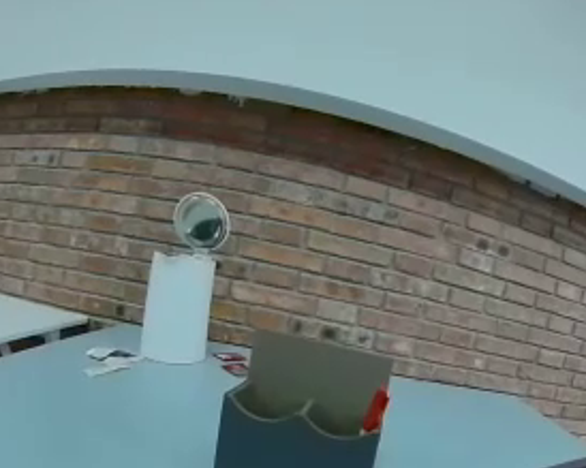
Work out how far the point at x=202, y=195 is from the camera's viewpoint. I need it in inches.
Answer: It's roughly 30.0 inches from the lens.
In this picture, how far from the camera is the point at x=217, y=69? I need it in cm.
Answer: Its depth is about 84.7 centimetres.
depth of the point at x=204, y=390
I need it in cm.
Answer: Looks like 51.9 centimetres.
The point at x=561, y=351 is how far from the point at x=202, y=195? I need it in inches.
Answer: I'd say 43.5 inches.
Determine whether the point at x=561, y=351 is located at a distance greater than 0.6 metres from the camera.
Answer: yes
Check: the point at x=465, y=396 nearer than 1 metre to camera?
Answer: yes
